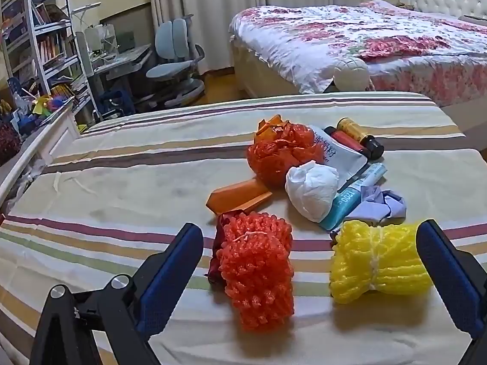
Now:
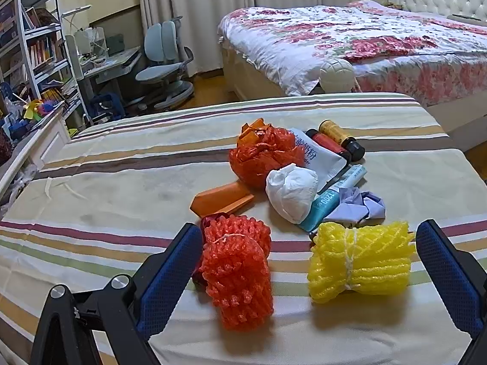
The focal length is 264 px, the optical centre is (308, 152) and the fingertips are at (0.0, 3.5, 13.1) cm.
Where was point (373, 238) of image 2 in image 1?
[399, 236]
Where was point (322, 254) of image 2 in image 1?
[346, 253]
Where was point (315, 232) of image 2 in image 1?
[337, 231]
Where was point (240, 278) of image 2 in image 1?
[262, 277]
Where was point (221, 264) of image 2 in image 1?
[243, 263]
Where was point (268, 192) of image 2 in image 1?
[288, 189]
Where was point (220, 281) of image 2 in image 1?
[241, 281]
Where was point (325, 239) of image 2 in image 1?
[350, 238]
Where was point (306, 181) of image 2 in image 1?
[327, 178]
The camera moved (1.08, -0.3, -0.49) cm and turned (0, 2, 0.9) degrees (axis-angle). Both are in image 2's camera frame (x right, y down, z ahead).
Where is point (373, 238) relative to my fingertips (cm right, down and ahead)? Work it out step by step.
Match in image 1: (399, 236)
Lens distortion: too large to triangulate
Depth by eye ≈ 16.0 cm
Right of the camera ≈ 4.2 cm
Down from the camera ≈ 5.5 cm
Offset = (right, down, depth) − fingertips = (4.2, 5.5, 16.0) − (0.0, 3.5, 13.1) = (4.2, 2.0, 2.9) cm
Is that point where the fingertips would close? no
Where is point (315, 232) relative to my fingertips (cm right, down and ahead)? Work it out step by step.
Match in image 1: (337, 231)
Lens distortion: small
Corrected for the turn = (337, 231) rotated by (0, -2, -0.9) degrees = (329, 230)
Shift in x = 329 − 315 = 14 px
Pixels from centre = 329 − 308 = 21 px
Depth = (focal length × move right − pixels from centre × move ahead) / shift = (264 × 1.08 − 21 × (-0.49)) / 14 = (285.12 − (-10.29)) / 14 = 295.41 / 14 = 21.1 cm
Right of the camera ≈ 0.6 cm
Down from the camera ≈ 6.6 cm
Offset = (right, down, depth) − fingertips = (0.6, 6.6, 21.1) − (0.0, 3.5, 13.1) = (0.6, 3.1, 8.0) cm
Is that point where the fingertips would close? no
